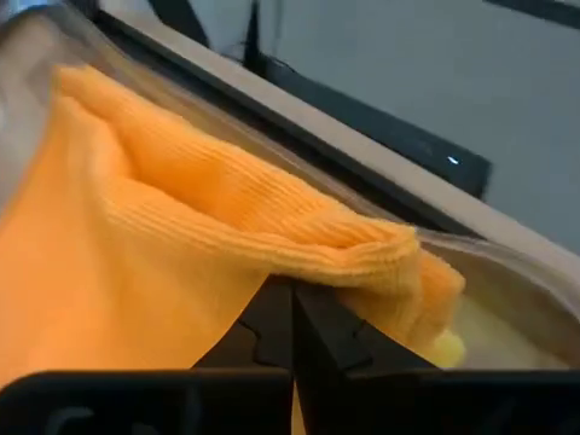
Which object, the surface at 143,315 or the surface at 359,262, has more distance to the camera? surface at 143,315
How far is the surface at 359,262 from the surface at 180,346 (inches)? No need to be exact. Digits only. 3
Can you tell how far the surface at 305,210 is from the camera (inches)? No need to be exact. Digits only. 5
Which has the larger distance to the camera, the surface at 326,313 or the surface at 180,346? surface at 180,346
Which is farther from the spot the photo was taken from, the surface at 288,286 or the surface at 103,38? surface at 103,38
